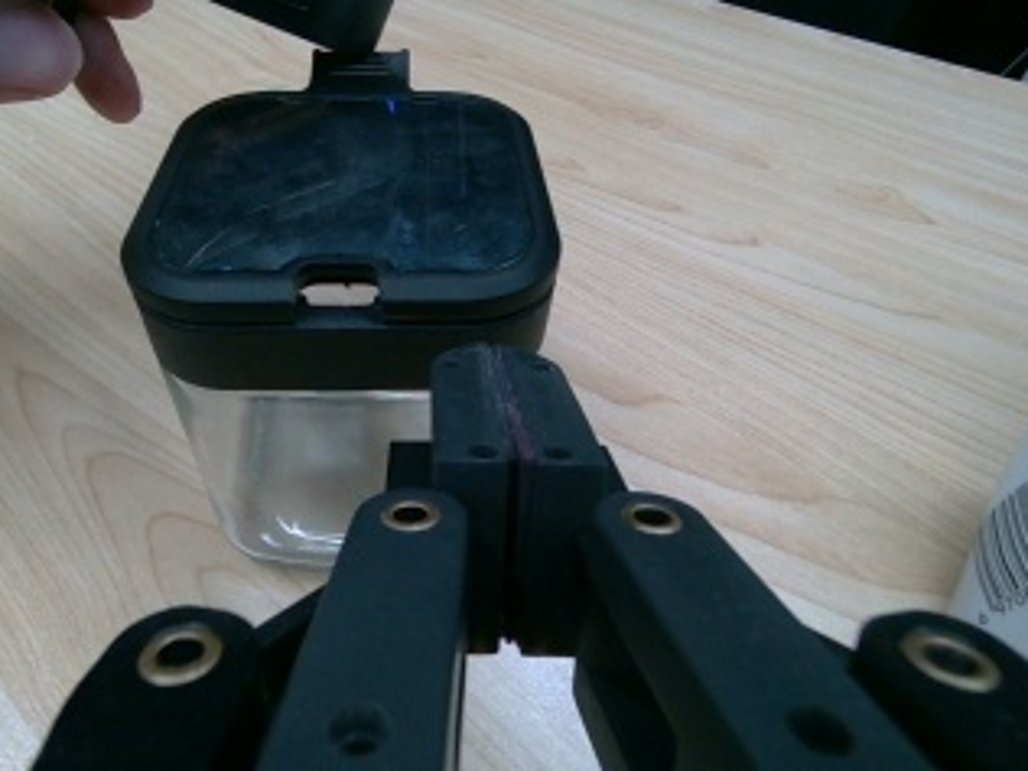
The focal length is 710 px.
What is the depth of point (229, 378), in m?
0.119
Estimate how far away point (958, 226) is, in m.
0.277
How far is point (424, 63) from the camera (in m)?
0.379
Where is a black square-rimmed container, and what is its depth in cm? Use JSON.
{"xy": [339, 248], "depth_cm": 11.5}
